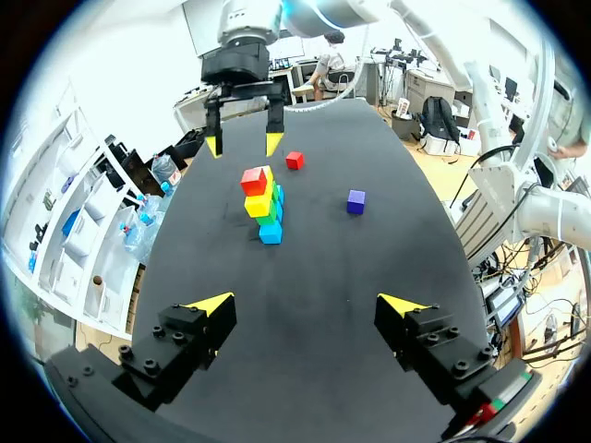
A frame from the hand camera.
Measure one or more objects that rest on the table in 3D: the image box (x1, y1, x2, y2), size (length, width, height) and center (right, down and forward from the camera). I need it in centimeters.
purple cube: [347, 190, 366, 214], [3.0, 3.0, 3.1], [11.0, -3.2, 34.3] cm

